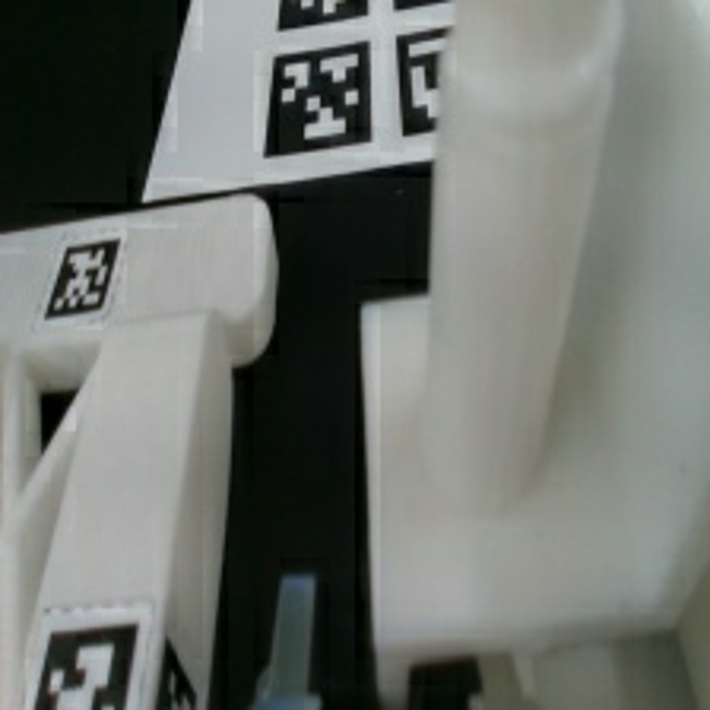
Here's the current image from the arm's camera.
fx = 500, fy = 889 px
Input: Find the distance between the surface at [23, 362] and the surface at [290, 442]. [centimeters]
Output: Just about 8.5 centimeters.
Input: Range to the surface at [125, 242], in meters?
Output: About 0.174 meters.
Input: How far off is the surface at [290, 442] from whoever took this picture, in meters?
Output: Around 0.160 meters.
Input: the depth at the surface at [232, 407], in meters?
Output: Depth: 0.162 meters.
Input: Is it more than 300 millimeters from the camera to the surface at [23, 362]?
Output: No
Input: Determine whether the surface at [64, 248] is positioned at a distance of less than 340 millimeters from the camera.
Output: Yes
